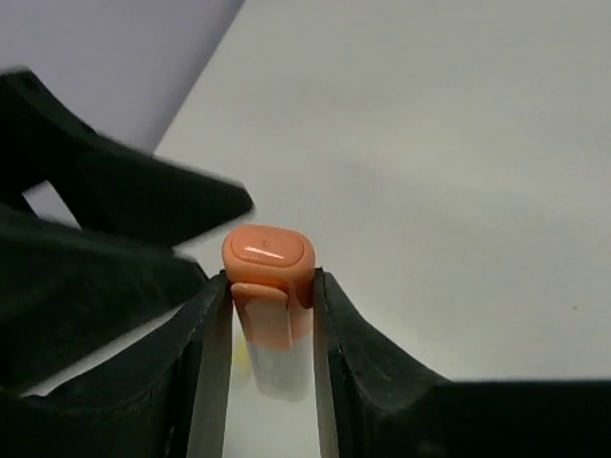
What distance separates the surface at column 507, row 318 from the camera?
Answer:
31.0 cm
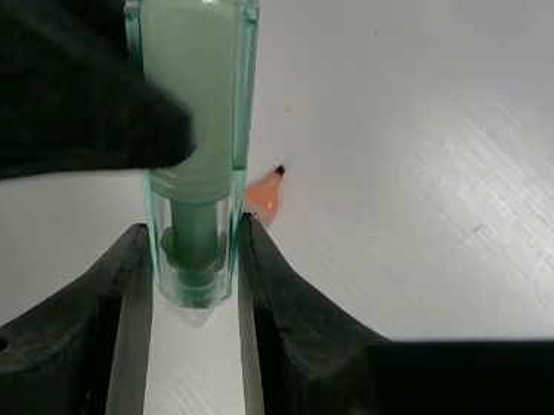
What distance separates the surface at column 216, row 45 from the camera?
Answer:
11.8 cm
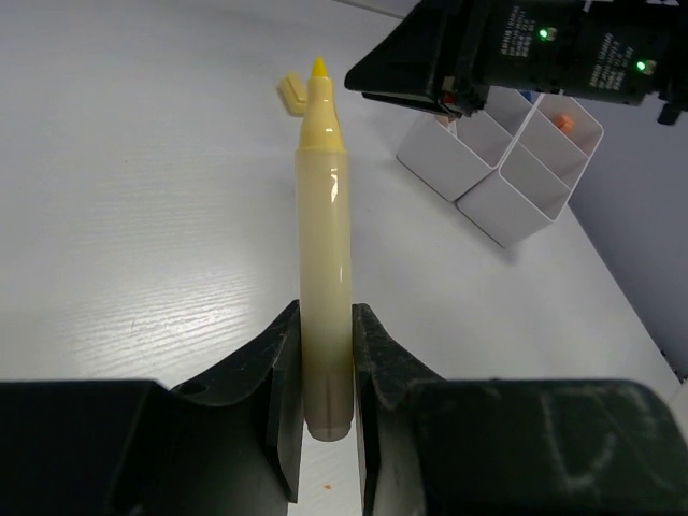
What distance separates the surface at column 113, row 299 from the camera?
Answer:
26.7 cm
